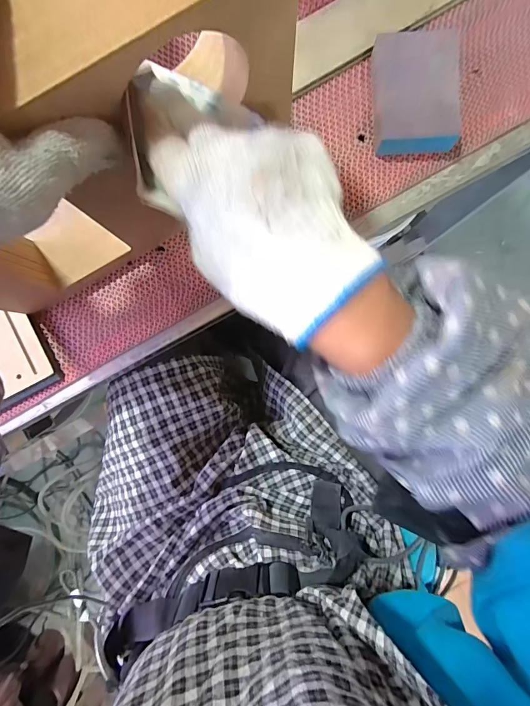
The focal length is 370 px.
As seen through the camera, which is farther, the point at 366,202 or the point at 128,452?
the point at 128,452

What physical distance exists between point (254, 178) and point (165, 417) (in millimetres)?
303

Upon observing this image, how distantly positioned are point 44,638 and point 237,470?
3.386 feet

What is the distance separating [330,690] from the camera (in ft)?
0.545

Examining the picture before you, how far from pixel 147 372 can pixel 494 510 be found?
1.103ft

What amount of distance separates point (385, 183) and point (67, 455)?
107.5 centimetres

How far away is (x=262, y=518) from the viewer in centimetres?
35.8

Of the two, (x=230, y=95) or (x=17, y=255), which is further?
(x=17, y=255)

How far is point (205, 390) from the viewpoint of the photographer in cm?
42.7

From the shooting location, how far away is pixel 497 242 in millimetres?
983

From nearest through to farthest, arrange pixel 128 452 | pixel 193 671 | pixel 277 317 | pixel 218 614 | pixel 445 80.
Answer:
pixel 277 317 < pixel 193 671 < pixel 218 614 < pixel 445 80 < pixel 128 452

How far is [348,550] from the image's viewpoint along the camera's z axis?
33.8 centimetres

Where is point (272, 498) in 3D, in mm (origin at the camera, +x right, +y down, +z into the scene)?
(8, 158, 396)

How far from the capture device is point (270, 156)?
0.575 ft

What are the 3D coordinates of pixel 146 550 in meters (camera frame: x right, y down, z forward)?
(-0.132, 0.219, 0.408)

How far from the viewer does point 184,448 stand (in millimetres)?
420

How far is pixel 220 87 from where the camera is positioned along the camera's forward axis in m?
0.236

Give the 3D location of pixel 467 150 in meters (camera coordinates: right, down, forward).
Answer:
(0.192, -0.192, 0.346)

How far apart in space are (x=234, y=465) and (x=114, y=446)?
5.63 inches

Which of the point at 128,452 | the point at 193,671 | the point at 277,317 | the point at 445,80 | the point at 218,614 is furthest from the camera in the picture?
the point at 128,452

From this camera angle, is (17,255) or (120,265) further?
(120,265)

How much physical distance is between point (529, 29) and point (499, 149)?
0.115 metres

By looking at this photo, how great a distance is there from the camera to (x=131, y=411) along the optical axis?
0.410 metres
